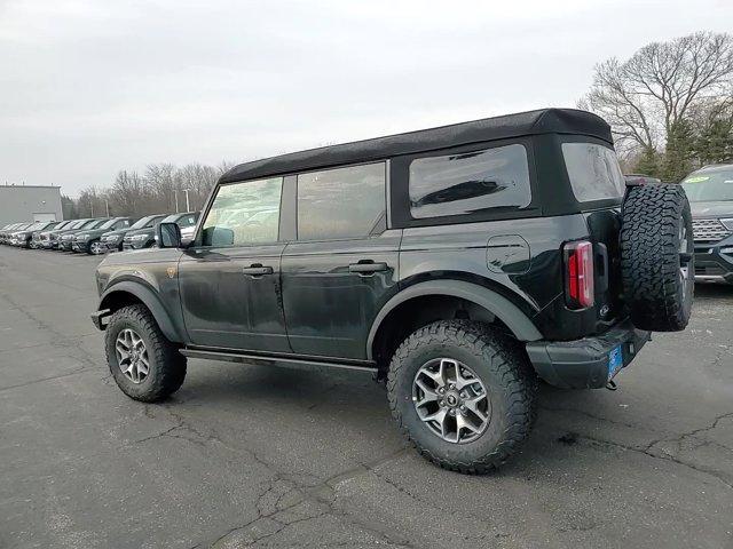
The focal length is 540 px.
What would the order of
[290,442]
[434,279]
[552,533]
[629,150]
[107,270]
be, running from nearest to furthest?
[552,533] → [434,279] → [290,442] → [107,270] → [629,150]

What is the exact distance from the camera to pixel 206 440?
12.4 ft

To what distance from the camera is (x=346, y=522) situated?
2.70 meters

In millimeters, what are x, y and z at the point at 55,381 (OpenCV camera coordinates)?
(-3086, 1063, 5402)

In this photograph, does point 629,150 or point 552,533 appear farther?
point 629,150

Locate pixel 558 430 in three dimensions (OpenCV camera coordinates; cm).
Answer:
(127, 103, 360)

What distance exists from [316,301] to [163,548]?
5.33 ft

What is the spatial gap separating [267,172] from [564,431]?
108 inches

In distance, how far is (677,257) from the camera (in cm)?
292

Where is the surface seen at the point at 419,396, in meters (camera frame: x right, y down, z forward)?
(0.32, 0.72, 3.22)

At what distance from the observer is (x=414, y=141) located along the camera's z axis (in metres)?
3.33

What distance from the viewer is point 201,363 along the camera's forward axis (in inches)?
229

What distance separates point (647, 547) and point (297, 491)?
173cm

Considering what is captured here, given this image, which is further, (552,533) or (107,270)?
(107,270)

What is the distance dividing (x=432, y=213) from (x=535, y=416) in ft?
4.23

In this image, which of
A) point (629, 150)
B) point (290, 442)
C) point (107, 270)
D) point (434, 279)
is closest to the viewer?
point (434, 279)

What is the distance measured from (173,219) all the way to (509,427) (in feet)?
62.1

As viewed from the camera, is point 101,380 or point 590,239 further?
point 101,380

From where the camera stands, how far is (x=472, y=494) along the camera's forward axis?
2881 millimetres

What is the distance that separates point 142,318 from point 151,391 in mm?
613

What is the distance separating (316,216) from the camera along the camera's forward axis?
12.2 feet

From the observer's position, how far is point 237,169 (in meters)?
4.25

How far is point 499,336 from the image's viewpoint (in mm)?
3041
